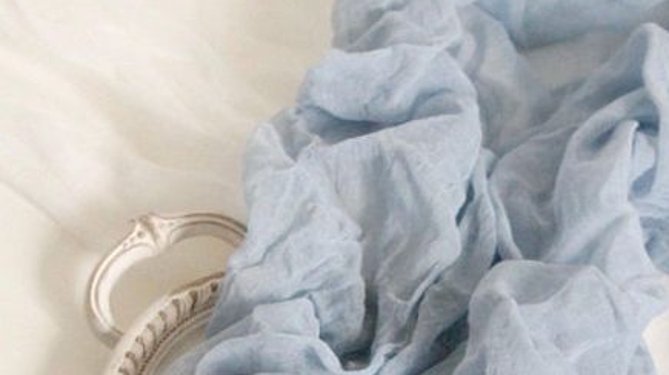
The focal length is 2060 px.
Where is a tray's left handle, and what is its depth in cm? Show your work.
Position in the image: (143, 249)
Endpoints: (86, 305), (217, 212)
Size in pixels = √((217 − 86)² + (305 − 212)²) = 161 px
Real size ≈ 7.1 cm
Distance from the camera = focal length × real size ÷ size in pixels = 2060 × 7.1 ÷ 161 = 90.8 cm
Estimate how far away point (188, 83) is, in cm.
98.7
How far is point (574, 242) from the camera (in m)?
0.89
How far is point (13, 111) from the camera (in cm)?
97.0
